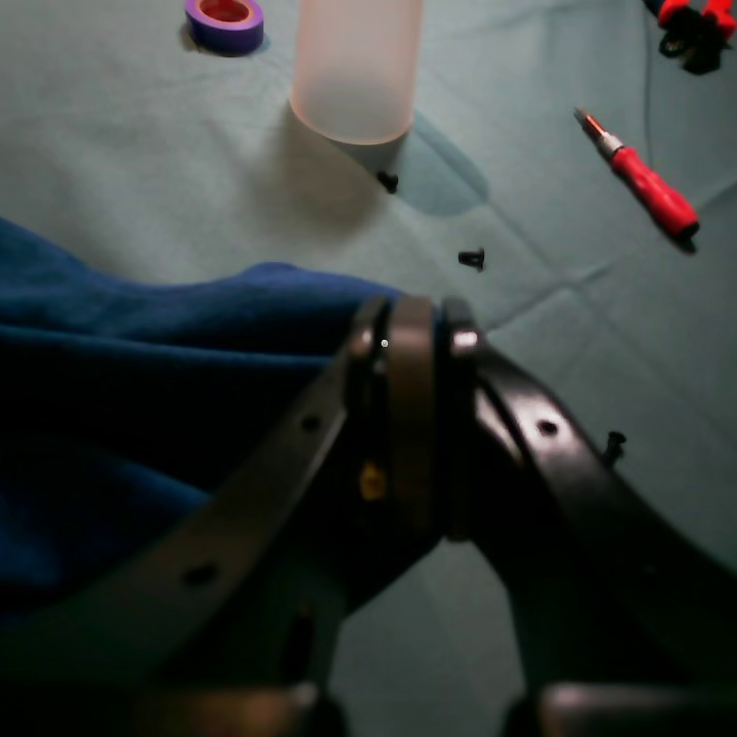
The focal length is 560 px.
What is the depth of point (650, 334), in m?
0.325
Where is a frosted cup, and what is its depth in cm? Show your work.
Location: (357, 37)
Opposite edges: (295, 63), (415, 74)
Apparent size = sqrt((415 - 295)^2 + (74 - 63)^2) = 121 px
Actual size ≈ 7.4 cm
Distance = focal length * actual size / apparent size = 560 * 7.4 / 121 = 34.2 cm
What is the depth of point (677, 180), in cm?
42.5
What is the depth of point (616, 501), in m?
0.068
